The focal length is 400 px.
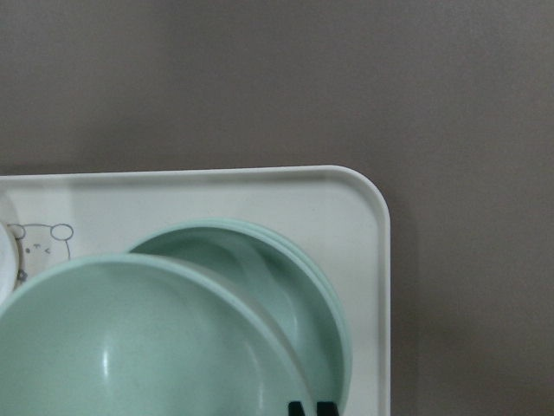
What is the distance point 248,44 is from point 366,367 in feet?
0.69

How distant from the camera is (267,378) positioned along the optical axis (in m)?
0.19

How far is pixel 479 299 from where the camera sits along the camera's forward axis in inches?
9.00

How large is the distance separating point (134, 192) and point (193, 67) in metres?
0.09

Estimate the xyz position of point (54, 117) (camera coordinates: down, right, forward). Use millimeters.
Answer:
(-62, -155, 279)

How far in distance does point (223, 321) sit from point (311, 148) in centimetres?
11.1

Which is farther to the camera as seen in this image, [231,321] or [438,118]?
[438,118]

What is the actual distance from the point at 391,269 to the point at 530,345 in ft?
0.28

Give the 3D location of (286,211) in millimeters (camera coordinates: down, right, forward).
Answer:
(3, 5, 246)

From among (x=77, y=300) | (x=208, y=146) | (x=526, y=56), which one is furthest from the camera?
(x=208, y=146)

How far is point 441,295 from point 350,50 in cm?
15.1

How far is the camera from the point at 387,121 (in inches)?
9.05

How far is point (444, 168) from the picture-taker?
225 mm

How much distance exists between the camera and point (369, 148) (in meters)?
0.23

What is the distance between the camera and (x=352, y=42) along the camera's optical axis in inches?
9.03

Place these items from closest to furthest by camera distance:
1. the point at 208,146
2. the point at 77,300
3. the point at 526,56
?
1. the point at 77,300
2. the point at 526,56
3. the point at 208,146

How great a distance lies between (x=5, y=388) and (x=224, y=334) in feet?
0.33

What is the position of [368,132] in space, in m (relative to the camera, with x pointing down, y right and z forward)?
(-0.043, 0.052, 0.233)

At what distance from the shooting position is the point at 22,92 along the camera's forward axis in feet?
0.93

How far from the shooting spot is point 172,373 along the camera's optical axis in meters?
0.20

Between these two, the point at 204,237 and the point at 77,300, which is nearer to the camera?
the point at 77,300

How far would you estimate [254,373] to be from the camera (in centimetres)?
19.5

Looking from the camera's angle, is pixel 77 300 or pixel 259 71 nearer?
pixel 77 300
